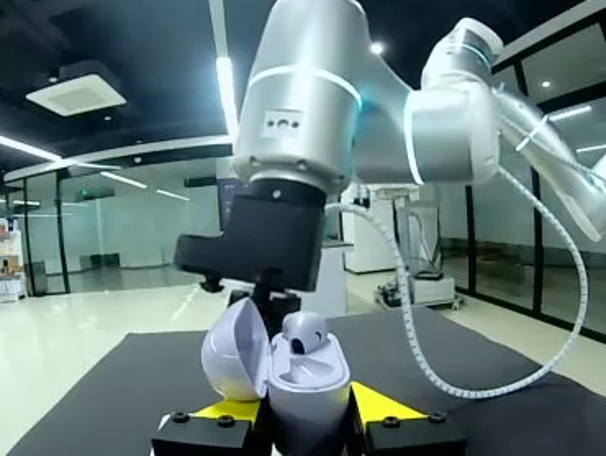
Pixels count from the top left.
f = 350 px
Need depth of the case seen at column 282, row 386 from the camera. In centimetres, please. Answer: 10.2 centimetres.
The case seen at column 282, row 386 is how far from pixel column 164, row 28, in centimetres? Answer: 313.9 centimetres.
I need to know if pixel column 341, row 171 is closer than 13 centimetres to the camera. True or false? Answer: False.
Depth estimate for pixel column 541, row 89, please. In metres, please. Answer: 2.264 metres.
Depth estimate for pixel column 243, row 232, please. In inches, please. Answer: 9.7 inches.
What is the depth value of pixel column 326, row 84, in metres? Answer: 0.246 metres.
